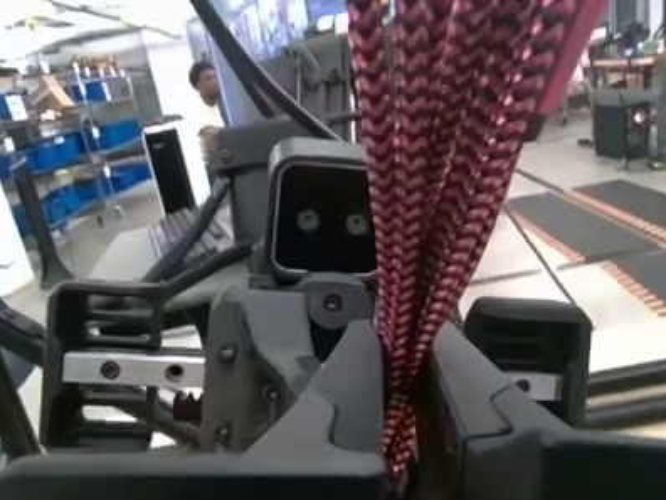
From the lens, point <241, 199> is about 26 cm away.
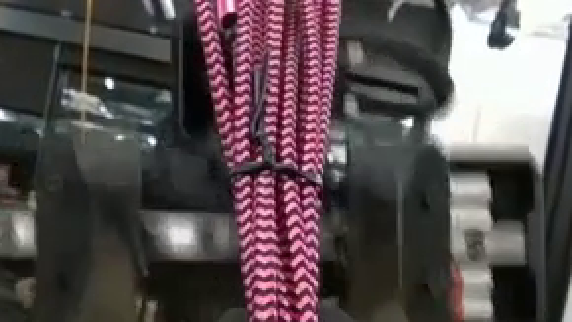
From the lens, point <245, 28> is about 12 cm away.
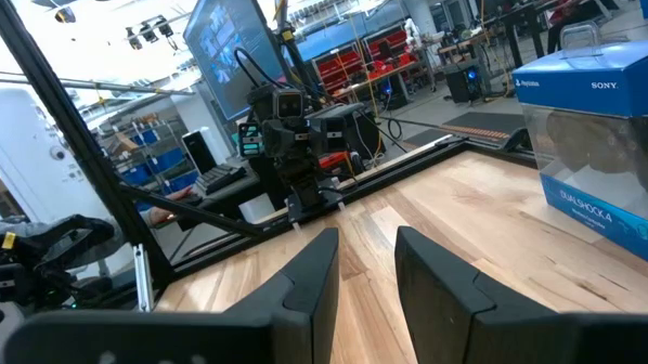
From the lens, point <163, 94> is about 486 cm away.
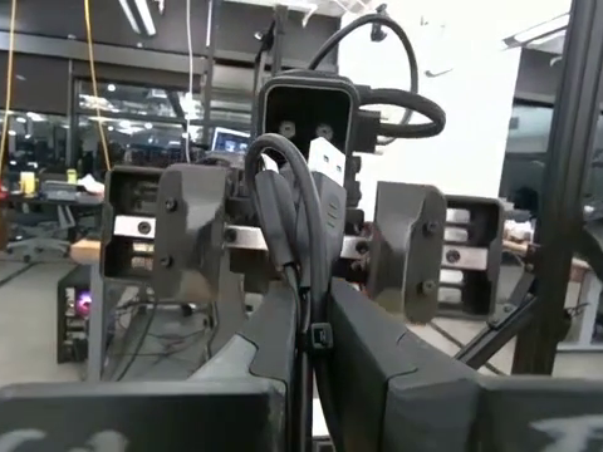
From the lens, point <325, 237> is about 10 cm away.
